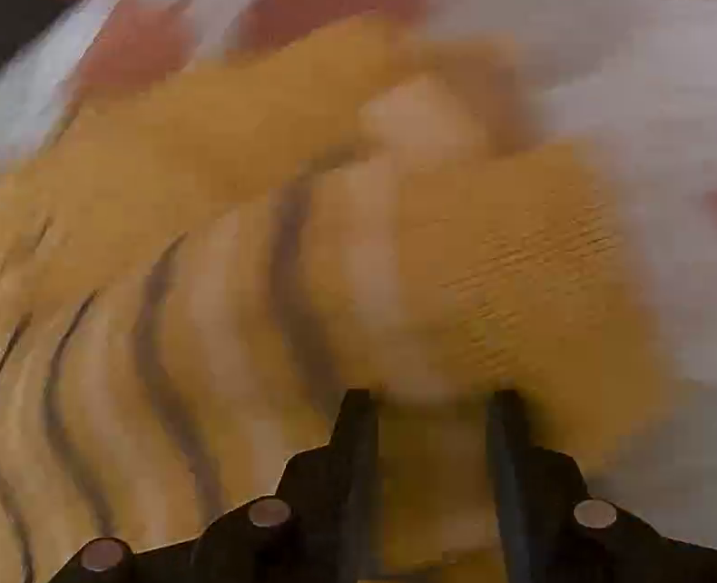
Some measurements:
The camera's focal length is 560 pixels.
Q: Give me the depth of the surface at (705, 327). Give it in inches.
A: around 4.9 inches
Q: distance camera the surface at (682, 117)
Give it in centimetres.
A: around 13.9 centimetres
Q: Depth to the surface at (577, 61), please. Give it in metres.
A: around 0.155 metres
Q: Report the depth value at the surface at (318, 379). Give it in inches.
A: around 5.0 inches
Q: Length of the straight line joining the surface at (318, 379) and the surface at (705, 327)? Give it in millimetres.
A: around 98 millimetres
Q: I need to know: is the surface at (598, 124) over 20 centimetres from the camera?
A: no
